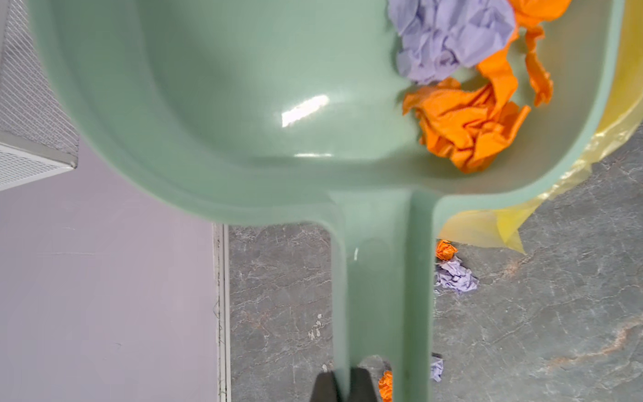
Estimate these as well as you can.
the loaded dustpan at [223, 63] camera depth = 9.4 centimetres
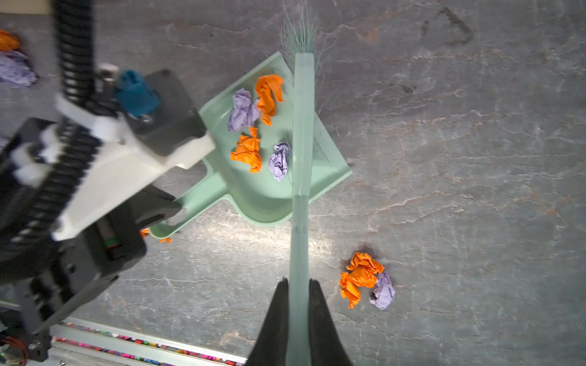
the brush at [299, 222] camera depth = 8.8 centimetres
